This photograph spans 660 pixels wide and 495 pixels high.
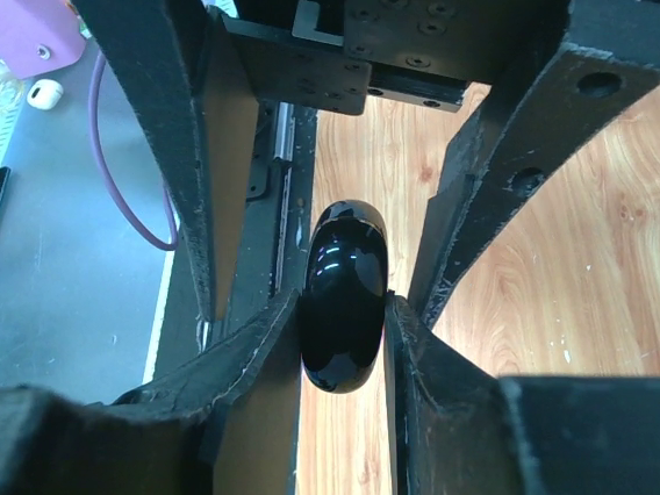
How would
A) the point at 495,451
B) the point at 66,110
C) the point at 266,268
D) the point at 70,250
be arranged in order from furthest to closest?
the point at 66,110, the point at 70,250, the point at 266,268, the point at 495,451

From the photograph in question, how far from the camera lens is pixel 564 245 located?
379mm

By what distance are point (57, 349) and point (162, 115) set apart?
0.520 metres

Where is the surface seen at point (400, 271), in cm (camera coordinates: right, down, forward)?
(6.1, 2.0, 42.8)

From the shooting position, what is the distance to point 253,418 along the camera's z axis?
0.078 metres

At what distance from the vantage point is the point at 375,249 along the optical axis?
132mm

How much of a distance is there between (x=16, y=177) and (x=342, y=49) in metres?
0.735

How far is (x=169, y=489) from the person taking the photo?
0.174 feet

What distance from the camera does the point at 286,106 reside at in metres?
0.562

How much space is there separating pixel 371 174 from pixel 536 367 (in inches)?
9.06

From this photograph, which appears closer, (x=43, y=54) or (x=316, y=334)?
(x=316, y=334)

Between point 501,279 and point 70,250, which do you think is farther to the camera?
point 70,250

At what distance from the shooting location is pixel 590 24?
8.1 centimetres

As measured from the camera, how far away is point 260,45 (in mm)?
135

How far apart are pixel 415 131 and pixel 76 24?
0.600 m

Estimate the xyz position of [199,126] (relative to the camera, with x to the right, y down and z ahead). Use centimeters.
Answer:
(-3.1, -2.9, 11.9)

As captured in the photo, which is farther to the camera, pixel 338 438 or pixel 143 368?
pixel 143 368

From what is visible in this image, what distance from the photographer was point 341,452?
1.270ft

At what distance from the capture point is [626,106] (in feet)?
0.298

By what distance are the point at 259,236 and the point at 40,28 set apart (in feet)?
1.670

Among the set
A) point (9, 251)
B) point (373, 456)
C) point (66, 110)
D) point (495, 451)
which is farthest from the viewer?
point (66, 110)

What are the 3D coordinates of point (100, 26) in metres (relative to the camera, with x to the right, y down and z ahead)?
(-0.044, -0.043, 0.099)
